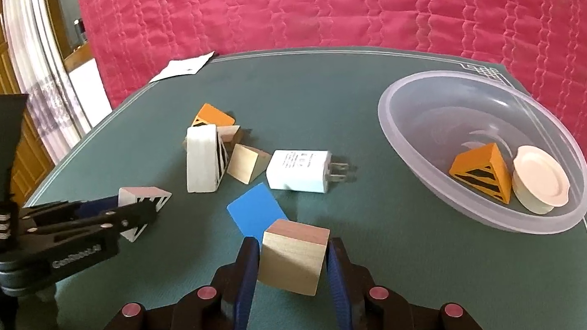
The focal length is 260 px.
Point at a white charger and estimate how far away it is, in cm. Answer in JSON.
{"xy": [291, 168], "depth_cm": 18.1}
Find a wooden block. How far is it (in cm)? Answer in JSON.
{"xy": [293, 247], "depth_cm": 11.0}
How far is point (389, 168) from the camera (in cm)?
19.6
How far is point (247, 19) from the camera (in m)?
0.472
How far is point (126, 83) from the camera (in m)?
0.689
